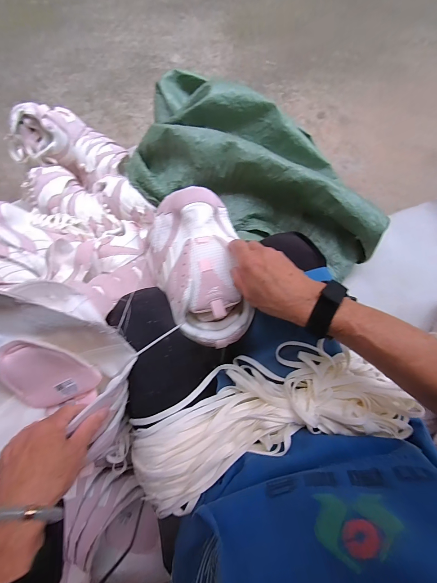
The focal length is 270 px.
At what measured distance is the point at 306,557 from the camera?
0.673 feet

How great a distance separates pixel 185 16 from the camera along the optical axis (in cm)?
113.2

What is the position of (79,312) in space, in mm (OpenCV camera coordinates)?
(-186, 29, 356)

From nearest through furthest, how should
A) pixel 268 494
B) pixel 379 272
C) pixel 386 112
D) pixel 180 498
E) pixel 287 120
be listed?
pixel 268 494 < pixel 180 498 < pixel 287 120 < pixel 379 272 < pixel 386 112

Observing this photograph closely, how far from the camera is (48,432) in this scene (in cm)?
28.2

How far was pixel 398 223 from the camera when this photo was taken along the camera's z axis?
0.856 meters

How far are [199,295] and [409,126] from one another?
110.2 centimetres

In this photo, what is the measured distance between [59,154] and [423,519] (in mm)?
988

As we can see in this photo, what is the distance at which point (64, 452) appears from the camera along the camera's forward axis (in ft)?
0.905

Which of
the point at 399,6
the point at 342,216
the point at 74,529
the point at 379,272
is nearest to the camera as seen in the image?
the point at 74,529

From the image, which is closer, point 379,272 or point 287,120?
point 287,120

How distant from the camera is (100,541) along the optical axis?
51.2 cm

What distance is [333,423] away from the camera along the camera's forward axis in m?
0.315

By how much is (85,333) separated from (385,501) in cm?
33.2

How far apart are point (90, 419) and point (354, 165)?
1031mm

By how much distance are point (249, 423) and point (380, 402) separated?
162mm

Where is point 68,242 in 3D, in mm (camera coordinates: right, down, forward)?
(-341, -112, 605)

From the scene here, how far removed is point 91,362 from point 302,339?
28.0 cm

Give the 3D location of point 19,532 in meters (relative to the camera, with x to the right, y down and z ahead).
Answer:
(-0.166, 0.201, 0.222)

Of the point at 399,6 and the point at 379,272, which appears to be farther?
the point at 399,6

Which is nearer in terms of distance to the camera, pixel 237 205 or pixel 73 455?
pixel 73 455

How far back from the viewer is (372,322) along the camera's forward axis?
0.847 ft

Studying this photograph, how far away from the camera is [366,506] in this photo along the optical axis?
0.716ft
